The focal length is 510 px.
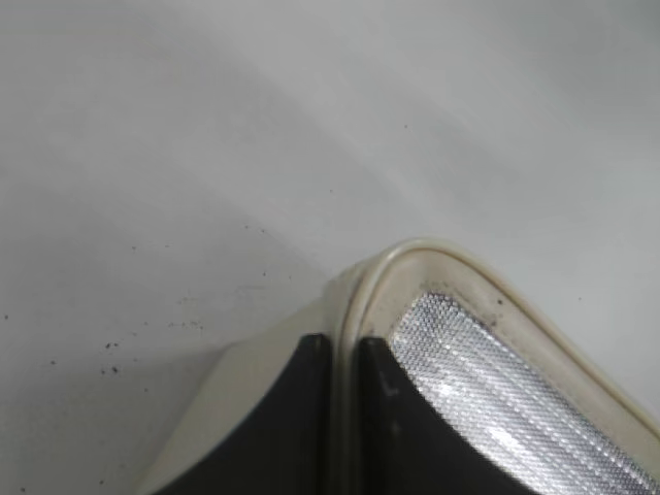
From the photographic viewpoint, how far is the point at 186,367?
23.6cm

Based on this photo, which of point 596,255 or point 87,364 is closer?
point 87,364

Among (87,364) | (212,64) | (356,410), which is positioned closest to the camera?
(356,410)

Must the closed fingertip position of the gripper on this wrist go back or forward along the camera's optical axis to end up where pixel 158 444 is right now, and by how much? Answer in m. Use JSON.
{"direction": "forward", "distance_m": 0.100}

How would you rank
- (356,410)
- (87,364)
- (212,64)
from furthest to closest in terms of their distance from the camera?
(212,64)
(87,364)
(356,410)

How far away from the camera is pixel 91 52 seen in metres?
0.275

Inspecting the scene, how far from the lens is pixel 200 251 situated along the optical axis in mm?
262

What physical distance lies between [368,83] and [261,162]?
103 mm

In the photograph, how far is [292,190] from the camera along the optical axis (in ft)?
0.968

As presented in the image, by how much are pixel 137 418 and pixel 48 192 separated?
11.4 cm

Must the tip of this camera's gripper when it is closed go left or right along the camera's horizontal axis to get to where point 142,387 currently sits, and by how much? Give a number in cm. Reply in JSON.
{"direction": "left", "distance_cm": 8.5}

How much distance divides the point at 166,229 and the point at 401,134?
16.7 centimetres

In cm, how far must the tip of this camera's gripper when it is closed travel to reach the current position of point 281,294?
15.0

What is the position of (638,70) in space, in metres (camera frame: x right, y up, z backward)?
(0.292, 0.151, -0.483)

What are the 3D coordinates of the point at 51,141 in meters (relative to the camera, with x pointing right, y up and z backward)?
(-0.137, 0.044, -0.252)

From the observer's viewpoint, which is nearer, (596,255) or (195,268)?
(195,268)

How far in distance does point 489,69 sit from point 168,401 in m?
0.329

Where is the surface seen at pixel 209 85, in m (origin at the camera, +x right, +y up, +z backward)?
(-0.070, 0.085, -0.296)

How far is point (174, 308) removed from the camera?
24.4 centimetres

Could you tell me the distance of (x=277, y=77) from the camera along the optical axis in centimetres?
31.6

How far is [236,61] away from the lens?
1.012ft

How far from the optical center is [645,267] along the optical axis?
39.1 cm

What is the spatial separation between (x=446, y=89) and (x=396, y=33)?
0.177 feet

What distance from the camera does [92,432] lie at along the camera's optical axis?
0.698 feet

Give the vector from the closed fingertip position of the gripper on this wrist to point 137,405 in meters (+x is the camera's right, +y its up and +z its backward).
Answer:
(-0.086, -0.041, -0.103)

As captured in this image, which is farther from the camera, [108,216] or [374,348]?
[108,216]

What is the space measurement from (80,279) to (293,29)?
0.204 meters
